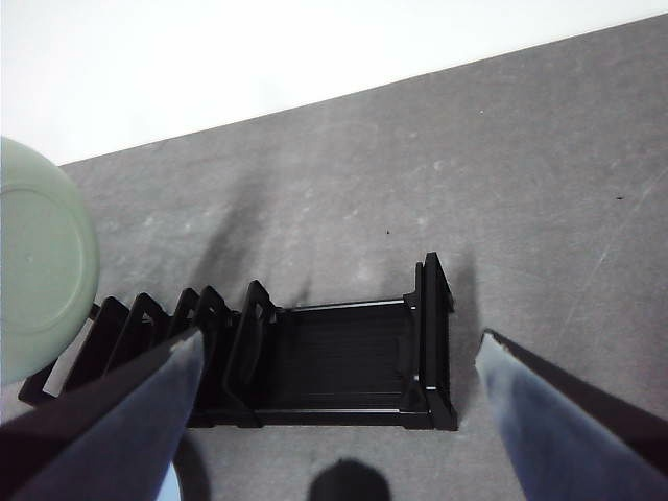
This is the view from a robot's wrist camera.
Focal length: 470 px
Input: find the forward offset of the rack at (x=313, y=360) from the fingertips along the tool axis
I need it in inches.
Output: about 10.3 inches
Input: Need depth of the green plate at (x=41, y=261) from the camera. I need it in inches.
Output: about 14.0 inches
Input: Vertical offset of the rack w.r.t. gripper axis, tool frame. I need it in inches.
Output: 7.4 inches down
